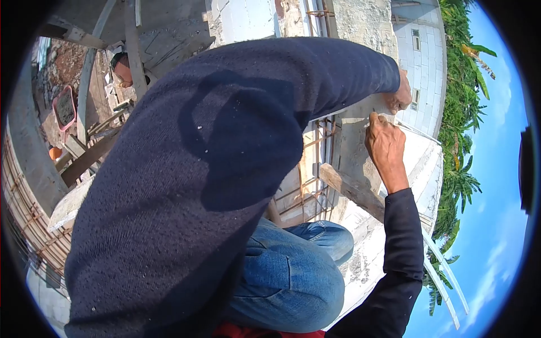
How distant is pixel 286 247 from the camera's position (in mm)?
183

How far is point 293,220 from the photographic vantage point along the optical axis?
0.800 metres

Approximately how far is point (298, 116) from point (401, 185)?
0.286m

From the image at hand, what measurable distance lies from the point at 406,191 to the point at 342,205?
1.841 feet

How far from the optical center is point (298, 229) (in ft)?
1.522

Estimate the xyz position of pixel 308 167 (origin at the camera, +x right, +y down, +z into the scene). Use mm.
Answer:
(163, -14, 701)

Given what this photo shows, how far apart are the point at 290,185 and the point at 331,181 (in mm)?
172

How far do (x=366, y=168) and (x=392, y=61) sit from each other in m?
0.335

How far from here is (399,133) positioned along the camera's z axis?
0.250 metres

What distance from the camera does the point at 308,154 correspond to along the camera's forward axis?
2.194ft

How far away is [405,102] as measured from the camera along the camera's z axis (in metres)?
0.230

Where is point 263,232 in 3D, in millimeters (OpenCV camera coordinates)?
(-6, 79, 213)

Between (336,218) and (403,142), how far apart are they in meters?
0.695

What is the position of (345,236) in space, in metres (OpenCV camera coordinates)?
(0.185, 0.158, 0.368)

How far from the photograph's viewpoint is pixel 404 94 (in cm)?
21.2

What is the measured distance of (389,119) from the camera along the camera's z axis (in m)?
0.315

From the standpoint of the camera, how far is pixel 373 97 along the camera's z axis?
1.085 feet

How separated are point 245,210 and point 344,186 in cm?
51.0
